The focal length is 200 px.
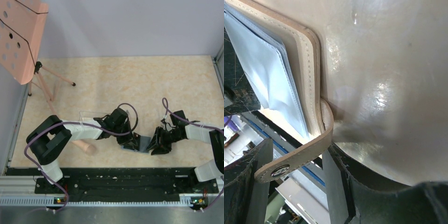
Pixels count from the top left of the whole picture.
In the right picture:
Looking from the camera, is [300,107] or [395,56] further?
[300,107]

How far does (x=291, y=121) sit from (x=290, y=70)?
58 mm

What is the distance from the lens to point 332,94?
96mm

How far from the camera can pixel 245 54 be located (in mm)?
119

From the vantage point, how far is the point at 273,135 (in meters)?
0.32

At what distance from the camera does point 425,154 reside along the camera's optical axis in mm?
81

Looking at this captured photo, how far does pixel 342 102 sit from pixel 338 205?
0.149 ft

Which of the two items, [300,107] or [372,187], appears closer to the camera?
[372,187]

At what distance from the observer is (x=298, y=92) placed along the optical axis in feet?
0.35

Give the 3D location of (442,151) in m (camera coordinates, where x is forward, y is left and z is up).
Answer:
(0.074, -0.035, -0.013)

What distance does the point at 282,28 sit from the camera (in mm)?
80

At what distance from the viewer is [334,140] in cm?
13.9

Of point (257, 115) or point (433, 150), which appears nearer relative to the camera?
point (433, 150)

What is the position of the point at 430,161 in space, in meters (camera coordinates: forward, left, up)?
(0.083, -0.035, -0.019)

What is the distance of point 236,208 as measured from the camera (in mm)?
59

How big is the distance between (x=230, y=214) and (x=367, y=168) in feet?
0.19

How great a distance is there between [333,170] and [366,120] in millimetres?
30

